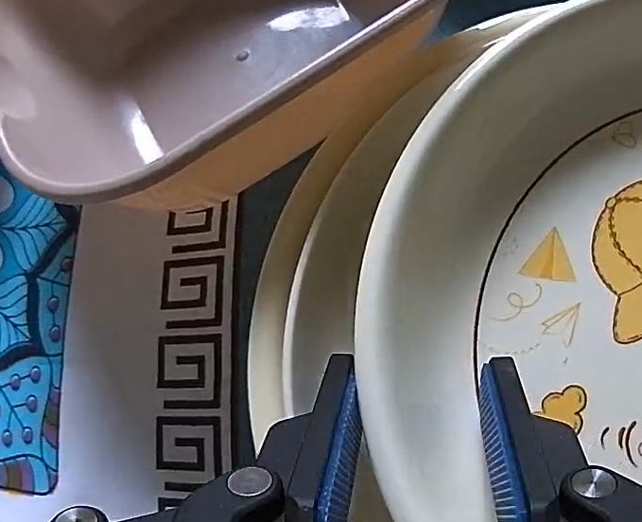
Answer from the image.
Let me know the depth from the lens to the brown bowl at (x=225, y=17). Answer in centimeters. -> Its depth is about 21.4 cm.
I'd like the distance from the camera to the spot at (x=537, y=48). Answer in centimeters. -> About 12.8 cm.
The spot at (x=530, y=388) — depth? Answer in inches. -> It's about 5.0 in away.
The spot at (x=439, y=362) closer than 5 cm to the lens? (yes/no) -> No.
